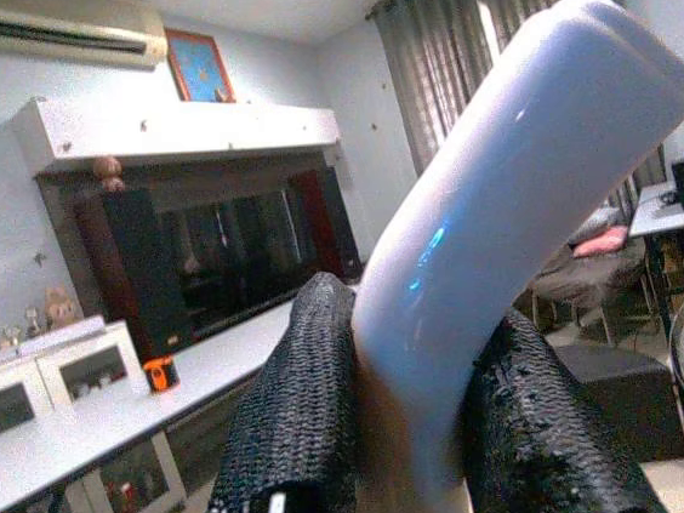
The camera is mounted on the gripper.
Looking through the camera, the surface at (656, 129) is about 65 millimeters away.
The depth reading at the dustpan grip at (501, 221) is 66 millimeters.
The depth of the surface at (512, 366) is 64 millimeters.
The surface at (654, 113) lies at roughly 64 millimeters from the camera.
